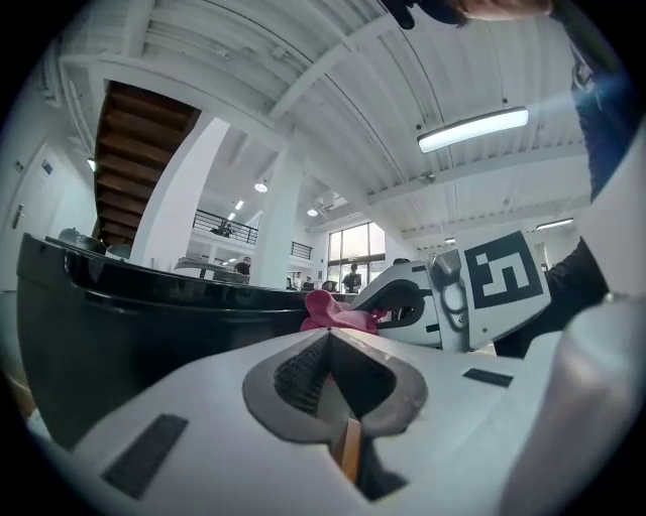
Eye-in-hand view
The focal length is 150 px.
### From the camera, how far is the spot at pixel 434,313? Reply in plain English.
Somewhere near 0.13m.

### Would you say the spot at pixel 311,149 is behind the spot at pixel 352,189, depth-wise, from the camera's view? (yes/no)
no

### What depth would a depth sensor at the camera report for the spot at pixel 401,238? Reply in plain English.
The camera is 3.82m from the spot at pixel 401,238.

### Does the camera see the spot at pixel 381,166 at a greater distance than the spot at pixel 363,206? (yes/no)
no

### Tell me the distance from the camera to the spot at pixel 398,142. Reply in plain English.
Approximately 1.48m.

